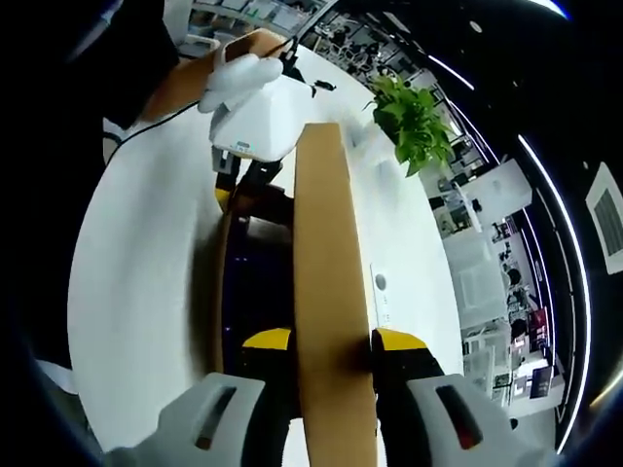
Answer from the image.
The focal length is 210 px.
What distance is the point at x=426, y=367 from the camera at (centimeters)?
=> 6.2 cm
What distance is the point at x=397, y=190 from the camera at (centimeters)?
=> 75.1 cm
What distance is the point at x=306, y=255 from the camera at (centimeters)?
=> 12.6 cm
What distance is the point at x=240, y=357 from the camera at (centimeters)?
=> 7.0 cm
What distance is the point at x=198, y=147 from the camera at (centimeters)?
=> 29.5 cm
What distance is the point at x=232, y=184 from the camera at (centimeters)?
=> 21.7 cm
